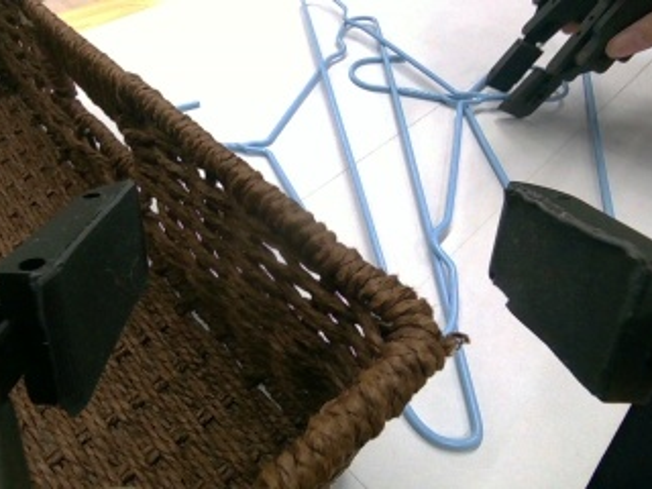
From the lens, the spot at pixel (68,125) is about 233 millimetres away.
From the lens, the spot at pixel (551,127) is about 356 millimetres away.
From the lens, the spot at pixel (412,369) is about 90 millimetres away.
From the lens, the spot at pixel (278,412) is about 195 millimetres away.
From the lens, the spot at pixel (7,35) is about 253 millimetres away.
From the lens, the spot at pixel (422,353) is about 92 millimetres away.
